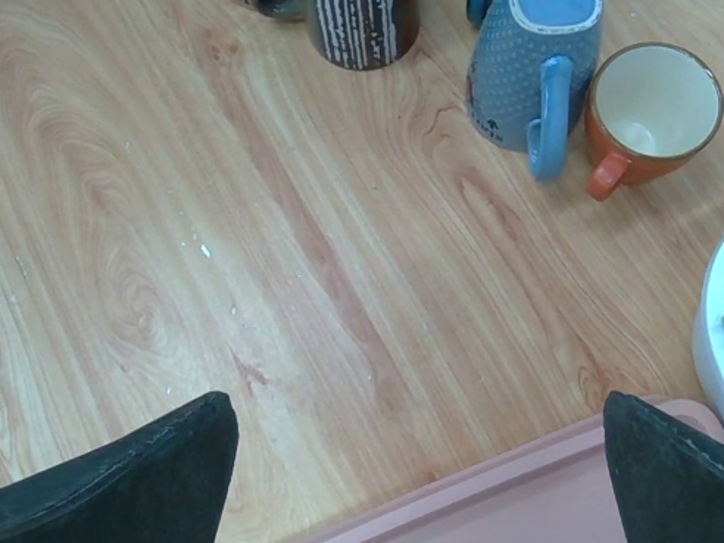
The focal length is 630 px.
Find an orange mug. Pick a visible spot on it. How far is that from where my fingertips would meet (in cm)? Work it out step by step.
Where the fingertips would meet: at (399, 411), depth ~ 14.9 cm
Orange mug: at (654, 94), depth ~ 31.3 cm
Forward = object depth - fingertip depth = 31.3 - 14.9 = 16.4 cm
Right of the fingertips ~ 12.0 cm
Down from the fingertips ~ -13.7 cm
Total distance = sqrt(forward**2 + right**2 + down**2) = sqrt(16.4**2 + 12.0**2 + (-13.7)**2) = 24.5 cm
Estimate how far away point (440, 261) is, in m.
0.349
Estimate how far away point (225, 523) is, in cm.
32.2
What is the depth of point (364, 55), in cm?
35.3
